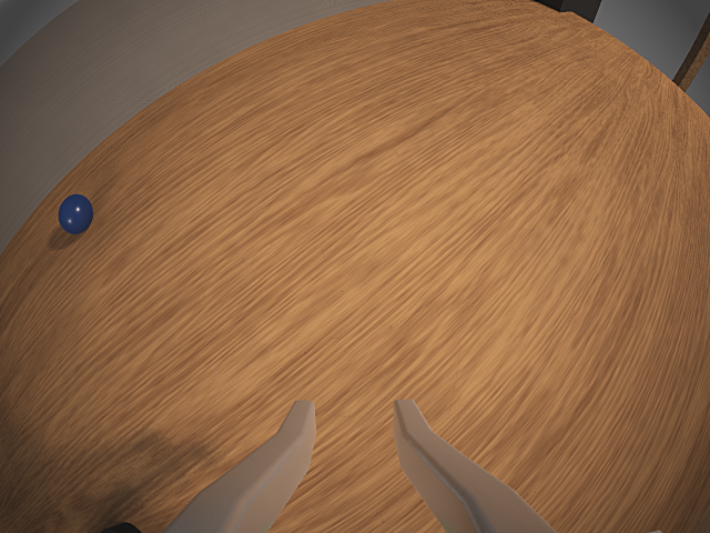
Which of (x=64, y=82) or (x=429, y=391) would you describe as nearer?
(x=429, y=391)

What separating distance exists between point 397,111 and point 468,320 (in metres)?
0.21

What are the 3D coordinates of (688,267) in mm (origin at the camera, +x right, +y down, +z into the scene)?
(365, 1, 188)

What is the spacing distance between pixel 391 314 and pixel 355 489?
4.43 inches

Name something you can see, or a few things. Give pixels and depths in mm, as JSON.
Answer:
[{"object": "ball", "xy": [75, 213], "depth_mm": 208}]

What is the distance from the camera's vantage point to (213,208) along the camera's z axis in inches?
9.19

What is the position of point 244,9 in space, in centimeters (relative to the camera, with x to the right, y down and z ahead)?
(-15.9, -37.0, 30.8)

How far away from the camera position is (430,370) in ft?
0.57

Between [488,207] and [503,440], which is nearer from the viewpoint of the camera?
[503,440]

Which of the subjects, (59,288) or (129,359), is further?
(59,288)

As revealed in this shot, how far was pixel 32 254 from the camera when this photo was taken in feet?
0.76

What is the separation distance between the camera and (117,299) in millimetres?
203

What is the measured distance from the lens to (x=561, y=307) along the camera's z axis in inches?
7.31

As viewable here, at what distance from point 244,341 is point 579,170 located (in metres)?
0.34

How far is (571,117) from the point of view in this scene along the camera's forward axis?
276 millimetres

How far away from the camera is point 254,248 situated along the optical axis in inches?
8.49

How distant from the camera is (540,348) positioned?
0.17 meters

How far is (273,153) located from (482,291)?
0.21 m
